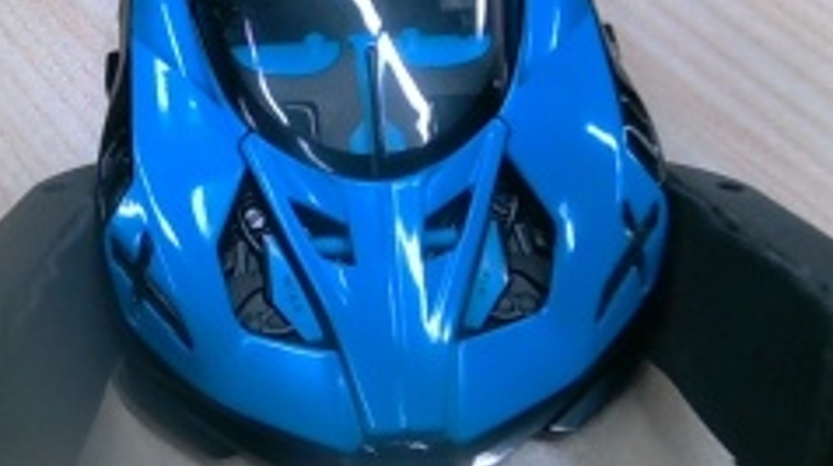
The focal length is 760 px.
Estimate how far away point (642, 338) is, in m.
0.084
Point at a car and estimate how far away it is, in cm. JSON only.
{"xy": [383, 211], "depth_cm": 7.7}
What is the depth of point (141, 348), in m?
0.078
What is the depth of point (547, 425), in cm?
9.2
